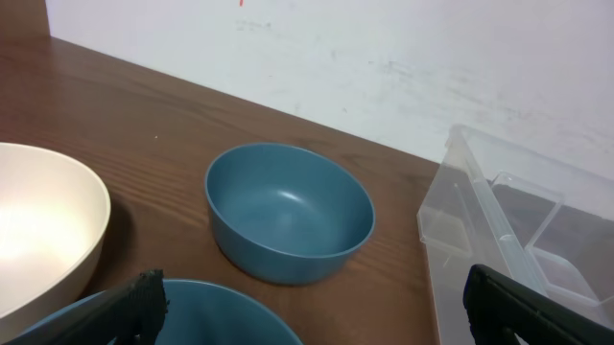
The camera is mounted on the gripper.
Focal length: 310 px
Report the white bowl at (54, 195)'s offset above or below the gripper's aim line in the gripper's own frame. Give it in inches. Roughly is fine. down 2 inches
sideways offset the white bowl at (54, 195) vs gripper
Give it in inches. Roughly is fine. left 8 inches
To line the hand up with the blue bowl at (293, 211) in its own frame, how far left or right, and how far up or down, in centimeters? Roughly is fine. left 2 centimeters, then down 13 centimeters
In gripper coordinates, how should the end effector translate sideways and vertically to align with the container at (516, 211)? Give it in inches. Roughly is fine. right 11 inches, then down 6 inches
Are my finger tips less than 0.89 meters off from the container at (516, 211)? yes
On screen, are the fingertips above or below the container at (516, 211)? below
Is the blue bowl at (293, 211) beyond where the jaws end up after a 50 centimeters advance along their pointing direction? no
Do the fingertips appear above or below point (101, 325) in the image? above
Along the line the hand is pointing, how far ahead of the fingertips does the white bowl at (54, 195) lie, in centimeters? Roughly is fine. about 15 centimeters
